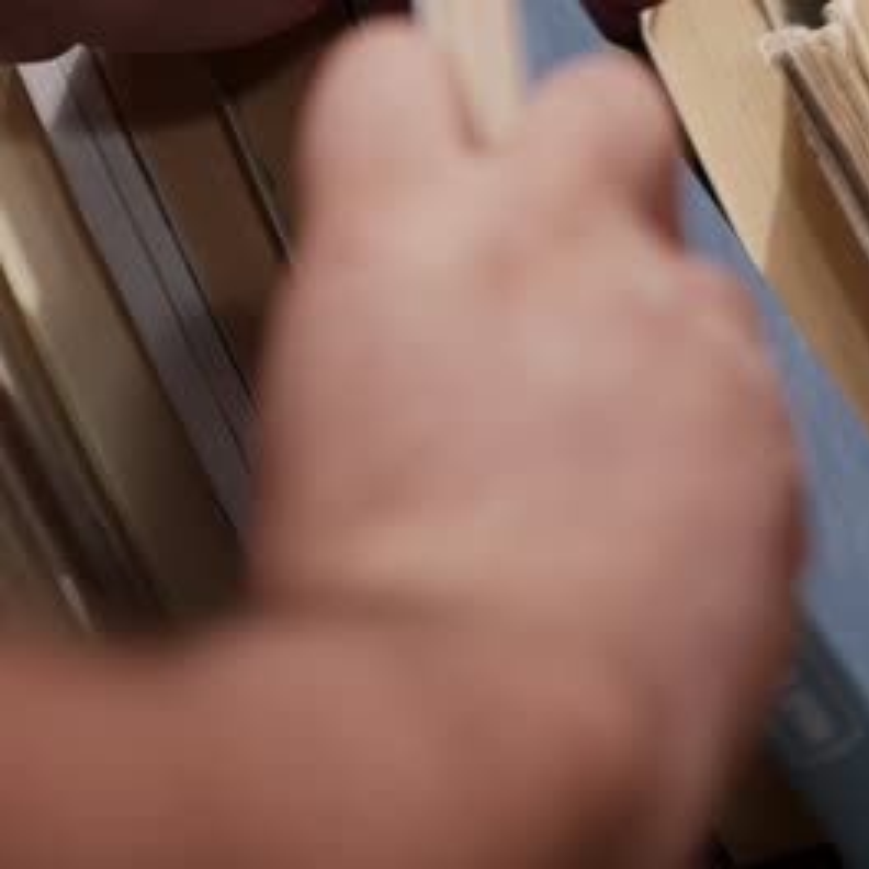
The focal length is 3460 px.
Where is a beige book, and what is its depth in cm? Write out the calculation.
Position in the image: (202, 189)
Edge pixels: (146, 57), (255, 373)
Span in pixels = √((255 − 146)² + (373 − 57)²) = 334 px
Physical span ≈ 7.0 cm
Depth = focal length × physical span ÷ span in pixels = 3460 × 7.0 ÷ 334 = 72.5 cm
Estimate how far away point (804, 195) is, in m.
0.79
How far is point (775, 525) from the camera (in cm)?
46.8
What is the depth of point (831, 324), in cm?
79.4
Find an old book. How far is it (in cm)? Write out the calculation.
Position in the image: (146, 268)
Edge pixels: (54, 60), (241, 521)
Span in pixels = √((241 − 54)² + (521 − 60)²) = 497 px
Physical span ≈ 10.4 cm
Depth = focal length × physical span ÷ span in pixels = 3460 × 10.4 ÷ 497 = 72.4 cm
